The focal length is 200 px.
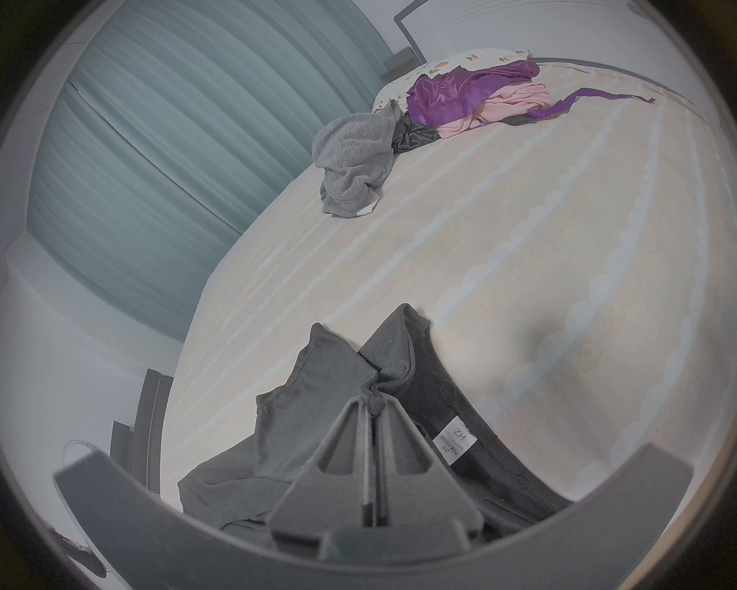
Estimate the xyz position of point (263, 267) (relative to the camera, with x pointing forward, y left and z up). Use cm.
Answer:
(44.3, 25.0, 6.7)

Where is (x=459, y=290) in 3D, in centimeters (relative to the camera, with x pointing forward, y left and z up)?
(14.9, -7.2, 0.4)

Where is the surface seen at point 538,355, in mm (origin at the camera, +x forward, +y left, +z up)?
(96, -104, -37)

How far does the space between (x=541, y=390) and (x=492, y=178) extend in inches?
8.41

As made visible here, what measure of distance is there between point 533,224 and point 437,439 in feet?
0.585

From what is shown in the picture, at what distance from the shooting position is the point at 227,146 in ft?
3.028

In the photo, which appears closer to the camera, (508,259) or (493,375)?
(493,375)

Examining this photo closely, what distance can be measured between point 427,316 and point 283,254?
35.6 cm

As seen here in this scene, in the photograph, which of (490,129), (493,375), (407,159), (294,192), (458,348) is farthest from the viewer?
(294,192)

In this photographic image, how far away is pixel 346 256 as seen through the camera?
258 mm

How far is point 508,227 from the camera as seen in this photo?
0.481ft

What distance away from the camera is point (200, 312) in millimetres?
789

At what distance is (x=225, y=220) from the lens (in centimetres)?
122.8

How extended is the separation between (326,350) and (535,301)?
17.7 centimetres

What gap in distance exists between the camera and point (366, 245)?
246 millimetres

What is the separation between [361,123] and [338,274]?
298 millimetres

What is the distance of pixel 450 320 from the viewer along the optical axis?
14.2 cm

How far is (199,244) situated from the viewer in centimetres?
125.5

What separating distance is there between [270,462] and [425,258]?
0.254 metres

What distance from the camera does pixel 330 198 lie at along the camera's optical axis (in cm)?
31.4

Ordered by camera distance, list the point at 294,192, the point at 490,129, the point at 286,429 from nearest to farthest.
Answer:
the point at 286,429, the point at 490,129, the point at 294,192

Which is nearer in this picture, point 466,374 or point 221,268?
point 466,374

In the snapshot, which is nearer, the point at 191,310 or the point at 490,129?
the point at 490,129
